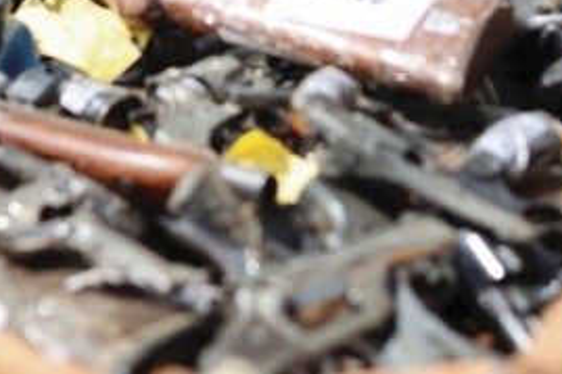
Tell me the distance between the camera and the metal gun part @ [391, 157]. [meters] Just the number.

1.51

